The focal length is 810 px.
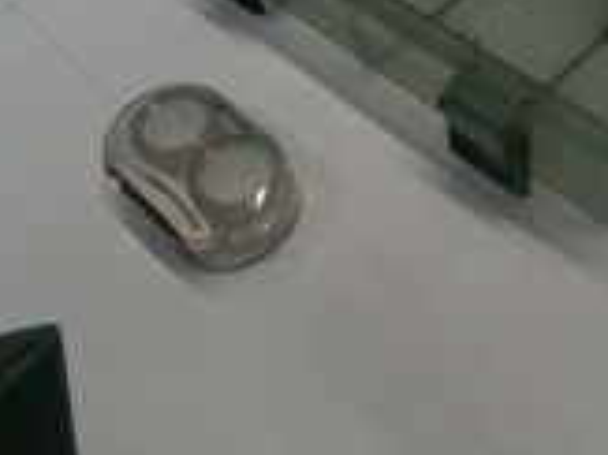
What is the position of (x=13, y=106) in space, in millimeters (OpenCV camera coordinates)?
(-99, -41, 297)

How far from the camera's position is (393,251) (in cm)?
22.2

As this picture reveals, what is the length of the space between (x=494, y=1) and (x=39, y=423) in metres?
0.22

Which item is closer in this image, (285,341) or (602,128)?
(602,128)

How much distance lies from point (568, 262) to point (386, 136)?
69 mm

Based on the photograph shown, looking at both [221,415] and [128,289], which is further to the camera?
[128,289]

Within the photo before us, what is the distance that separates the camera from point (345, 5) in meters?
0.24

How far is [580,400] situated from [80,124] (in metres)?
0.19

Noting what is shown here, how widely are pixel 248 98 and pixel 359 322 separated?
92mm

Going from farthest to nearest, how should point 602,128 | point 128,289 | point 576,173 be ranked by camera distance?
point 128,289 → point 576,173 → point 602,128

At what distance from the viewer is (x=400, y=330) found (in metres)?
0.21

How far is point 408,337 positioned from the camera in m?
0.21

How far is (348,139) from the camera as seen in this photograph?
248mm

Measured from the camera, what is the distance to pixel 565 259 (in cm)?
20.6

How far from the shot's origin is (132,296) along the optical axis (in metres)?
0.24

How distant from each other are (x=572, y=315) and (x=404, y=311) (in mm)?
43

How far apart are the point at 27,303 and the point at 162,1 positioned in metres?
0.12

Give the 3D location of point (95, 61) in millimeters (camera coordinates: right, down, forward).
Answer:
(-71, -57, 299)

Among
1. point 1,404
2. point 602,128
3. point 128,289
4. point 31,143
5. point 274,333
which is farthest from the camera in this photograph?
point 31,143

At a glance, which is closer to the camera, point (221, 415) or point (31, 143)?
point (221, 415)

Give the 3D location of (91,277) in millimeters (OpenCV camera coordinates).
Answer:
(-62, 15, 247)

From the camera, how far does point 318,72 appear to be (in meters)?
0.27

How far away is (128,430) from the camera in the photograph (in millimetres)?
215
